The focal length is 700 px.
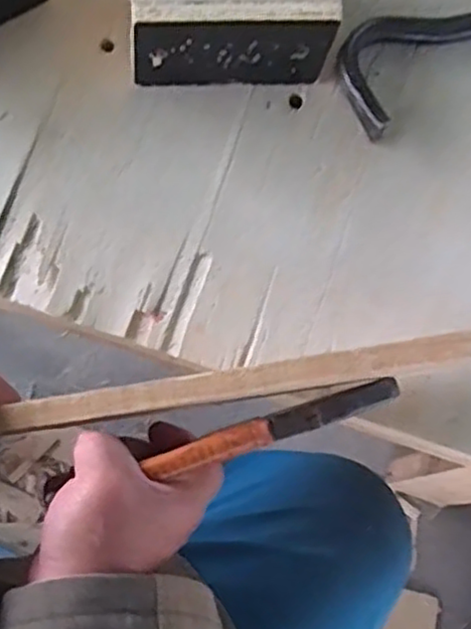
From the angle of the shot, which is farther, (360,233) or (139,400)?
(360,233)

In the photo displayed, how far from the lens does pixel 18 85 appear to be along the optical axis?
1.570 feet

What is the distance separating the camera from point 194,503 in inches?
15.08

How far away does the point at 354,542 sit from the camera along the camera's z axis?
52.8 cm

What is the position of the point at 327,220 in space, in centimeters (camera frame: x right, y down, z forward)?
(5.5, -5.6, 47.2)

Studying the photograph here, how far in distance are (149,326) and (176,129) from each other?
0.137m

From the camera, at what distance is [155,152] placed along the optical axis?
0.476 m

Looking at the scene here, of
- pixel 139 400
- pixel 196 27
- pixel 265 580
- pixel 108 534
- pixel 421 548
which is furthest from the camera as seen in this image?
pixel 421 548

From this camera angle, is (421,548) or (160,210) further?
(421,548)

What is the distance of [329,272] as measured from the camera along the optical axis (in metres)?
0.460

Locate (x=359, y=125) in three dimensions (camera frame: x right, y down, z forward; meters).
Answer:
(0.076, -0.117, 0.490)

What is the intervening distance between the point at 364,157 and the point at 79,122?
18.8 cm

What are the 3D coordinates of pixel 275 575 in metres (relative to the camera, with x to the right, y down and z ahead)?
(0.029, 0.189, 0.492)

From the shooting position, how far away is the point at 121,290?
0.438 metres

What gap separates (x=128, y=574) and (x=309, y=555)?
215 millimetres

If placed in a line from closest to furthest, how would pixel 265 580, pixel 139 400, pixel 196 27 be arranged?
pixel 139 400
pixel 196 27
pixel 265 580

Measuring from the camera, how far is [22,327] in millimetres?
1105

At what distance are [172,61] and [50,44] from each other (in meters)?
0.094

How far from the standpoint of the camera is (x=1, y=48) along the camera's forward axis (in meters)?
0.489

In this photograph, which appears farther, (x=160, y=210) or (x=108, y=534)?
(x=160, y=210)

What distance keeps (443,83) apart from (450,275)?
132 millimetres

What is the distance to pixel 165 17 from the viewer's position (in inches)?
17.06

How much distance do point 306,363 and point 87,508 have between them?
0.445 feet
